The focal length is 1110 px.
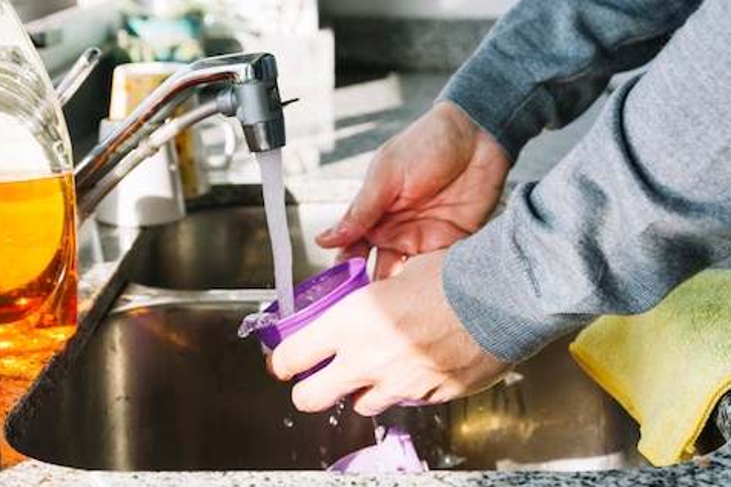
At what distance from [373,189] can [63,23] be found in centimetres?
99

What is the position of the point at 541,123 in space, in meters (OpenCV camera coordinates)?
(0.19, -0.13, 1.18)

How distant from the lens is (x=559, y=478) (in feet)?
2.25

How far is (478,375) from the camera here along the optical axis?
82 cm

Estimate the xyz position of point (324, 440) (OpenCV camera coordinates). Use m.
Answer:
(-0.04, 0.21, 1.18)

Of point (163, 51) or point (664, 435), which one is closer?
point (664, 435)

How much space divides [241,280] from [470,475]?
0.89 meters

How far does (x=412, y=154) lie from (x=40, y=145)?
1.32ft

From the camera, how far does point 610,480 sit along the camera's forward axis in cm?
68

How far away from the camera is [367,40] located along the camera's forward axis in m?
2.73

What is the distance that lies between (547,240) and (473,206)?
458 mm

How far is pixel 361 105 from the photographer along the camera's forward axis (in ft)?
7.17

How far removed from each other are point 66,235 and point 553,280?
16.6 inches

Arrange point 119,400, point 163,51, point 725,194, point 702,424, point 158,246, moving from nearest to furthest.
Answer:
point 725,194
point 702,424
point 119,400
point 158,246
point 163,51

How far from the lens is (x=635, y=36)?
3.78 feet

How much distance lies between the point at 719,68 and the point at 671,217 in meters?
0.09

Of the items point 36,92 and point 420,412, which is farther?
point 420,412

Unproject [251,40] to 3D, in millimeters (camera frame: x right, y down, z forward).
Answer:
(-242, -428, 2344)

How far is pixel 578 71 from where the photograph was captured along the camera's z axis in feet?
3.78

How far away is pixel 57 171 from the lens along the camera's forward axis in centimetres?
93

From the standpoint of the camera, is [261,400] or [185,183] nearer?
[261,400]

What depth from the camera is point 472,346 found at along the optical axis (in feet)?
2.64

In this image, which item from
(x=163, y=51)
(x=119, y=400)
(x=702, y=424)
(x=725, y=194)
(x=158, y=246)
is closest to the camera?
(x=725, y=194)
